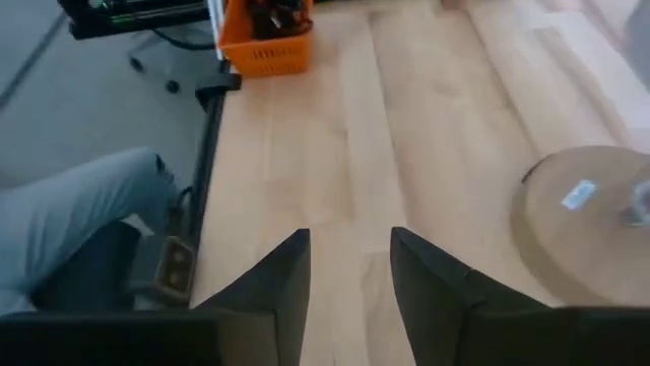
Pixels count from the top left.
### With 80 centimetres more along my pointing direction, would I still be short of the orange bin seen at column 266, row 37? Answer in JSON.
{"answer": false}

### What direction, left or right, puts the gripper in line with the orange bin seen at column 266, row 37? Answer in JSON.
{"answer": "left"}

